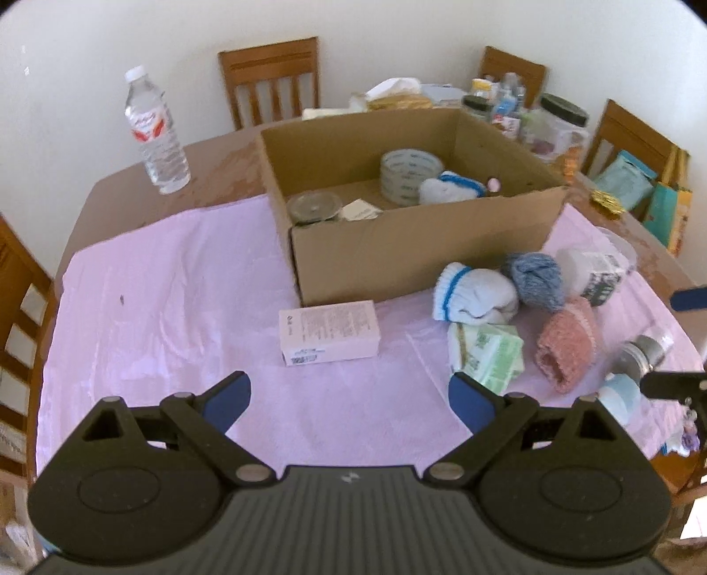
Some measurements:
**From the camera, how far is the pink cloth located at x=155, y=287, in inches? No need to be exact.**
Depth: 12in.

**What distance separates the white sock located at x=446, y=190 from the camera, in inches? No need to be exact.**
About 14in from the camera.

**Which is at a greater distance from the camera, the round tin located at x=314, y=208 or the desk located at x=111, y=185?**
The farther one is the desk.

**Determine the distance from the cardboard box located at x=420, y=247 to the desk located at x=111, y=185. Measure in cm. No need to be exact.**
Straight line: 60cm.

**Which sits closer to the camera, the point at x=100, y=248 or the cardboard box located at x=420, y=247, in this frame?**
Closer: the cardboard box located at x=420, y=247

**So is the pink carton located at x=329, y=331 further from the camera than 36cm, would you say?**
Nope

